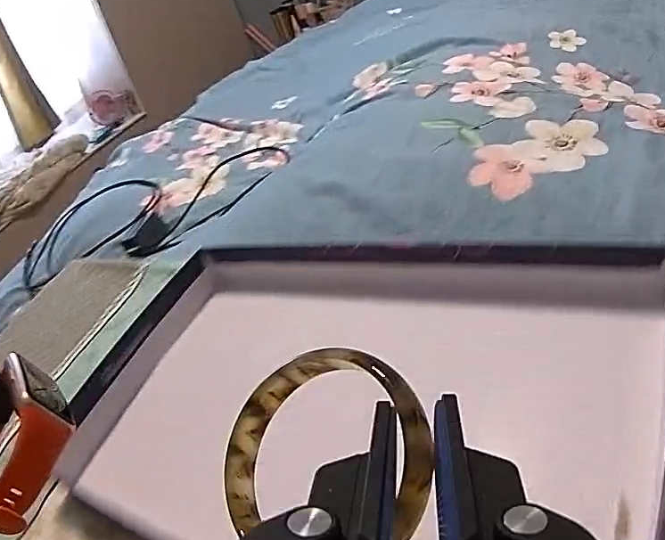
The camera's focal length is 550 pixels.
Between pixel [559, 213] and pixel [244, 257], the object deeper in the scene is pixel [559, 213].
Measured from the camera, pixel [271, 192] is 61.7cm away.
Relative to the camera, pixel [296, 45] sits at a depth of 140.6cm.
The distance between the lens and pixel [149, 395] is 32.0cm.
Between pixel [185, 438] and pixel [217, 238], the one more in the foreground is pixel [185, 438].
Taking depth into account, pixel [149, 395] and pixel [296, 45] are 128.5cm apart.
